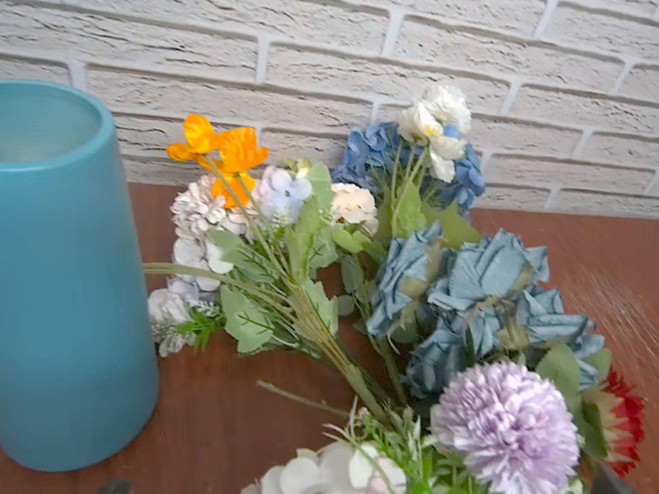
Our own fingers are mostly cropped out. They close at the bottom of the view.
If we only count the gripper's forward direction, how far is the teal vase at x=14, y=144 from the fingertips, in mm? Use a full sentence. The forward distance from the fingertips along the gripper's pointing direction to the teal vase at x=14, y=144 is 152 mm.
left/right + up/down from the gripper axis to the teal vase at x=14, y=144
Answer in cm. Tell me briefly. You'd move 16.8 cm left and 2.4 cm up.
